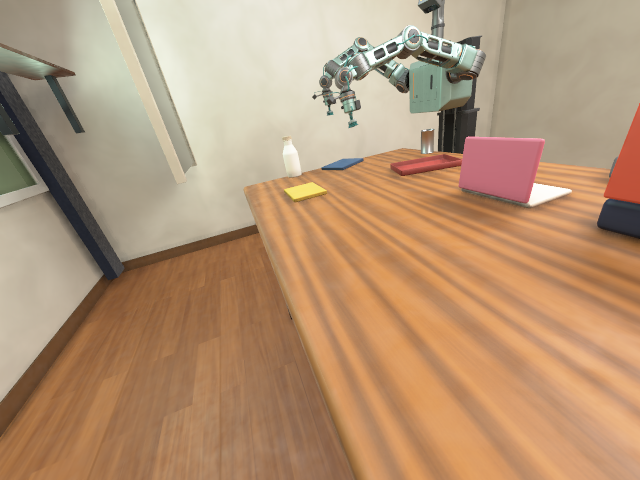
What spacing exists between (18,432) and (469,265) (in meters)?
1.96

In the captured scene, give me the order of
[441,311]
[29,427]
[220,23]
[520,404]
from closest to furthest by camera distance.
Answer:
[520,404] → [441,311] → [29,427] → [220,23]

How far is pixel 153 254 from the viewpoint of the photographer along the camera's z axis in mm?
2492

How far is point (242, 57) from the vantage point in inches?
85.23

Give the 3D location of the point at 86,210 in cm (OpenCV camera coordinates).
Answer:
(-193.4, -24.4, 211.6)

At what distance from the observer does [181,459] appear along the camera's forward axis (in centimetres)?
95.0

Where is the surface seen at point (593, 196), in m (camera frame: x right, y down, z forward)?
(0.580, -0.092, 0.542)

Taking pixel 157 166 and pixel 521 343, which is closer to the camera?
pixel 521 343

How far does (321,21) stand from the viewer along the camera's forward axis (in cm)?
226.0

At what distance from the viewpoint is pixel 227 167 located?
244.4 centimetres

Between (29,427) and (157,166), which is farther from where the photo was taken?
(157,166)

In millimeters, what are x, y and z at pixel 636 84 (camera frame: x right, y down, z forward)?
(2592, -1274, 2093)

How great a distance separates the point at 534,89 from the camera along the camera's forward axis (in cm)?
275.6

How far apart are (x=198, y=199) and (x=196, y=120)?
0.70 metres

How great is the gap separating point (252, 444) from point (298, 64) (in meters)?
2.73

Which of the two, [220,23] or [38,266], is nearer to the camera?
[38,266]

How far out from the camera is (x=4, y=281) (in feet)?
4.57

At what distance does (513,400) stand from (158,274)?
2640 mm

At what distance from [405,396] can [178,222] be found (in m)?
2.68

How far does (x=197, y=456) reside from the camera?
0.95m

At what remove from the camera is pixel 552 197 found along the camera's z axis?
550mm

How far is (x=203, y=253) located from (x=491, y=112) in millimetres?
3829

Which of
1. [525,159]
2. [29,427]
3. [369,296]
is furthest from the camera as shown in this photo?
[29,427]
